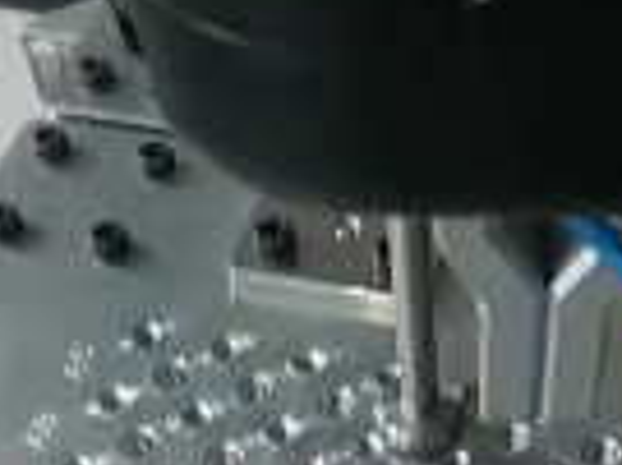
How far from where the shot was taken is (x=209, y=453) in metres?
0.307

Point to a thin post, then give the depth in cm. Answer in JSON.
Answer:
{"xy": [416, 324], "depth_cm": 28.2}

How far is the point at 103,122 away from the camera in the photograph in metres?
0.395

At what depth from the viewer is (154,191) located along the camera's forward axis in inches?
14.48

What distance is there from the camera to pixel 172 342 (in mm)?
330

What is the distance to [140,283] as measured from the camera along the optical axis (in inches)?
13.57

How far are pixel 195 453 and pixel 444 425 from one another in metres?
0.055

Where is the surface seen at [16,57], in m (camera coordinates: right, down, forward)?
(-0.317, -0.188, 1.564)

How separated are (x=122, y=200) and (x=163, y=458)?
0.279 feet

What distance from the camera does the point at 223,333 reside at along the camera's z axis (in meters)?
0.330

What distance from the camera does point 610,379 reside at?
30.8 centimetres

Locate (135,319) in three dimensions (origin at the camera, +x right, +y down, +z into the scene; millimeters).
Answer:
(-41, 21, 337)

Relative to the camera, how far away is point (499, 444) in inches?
11.77
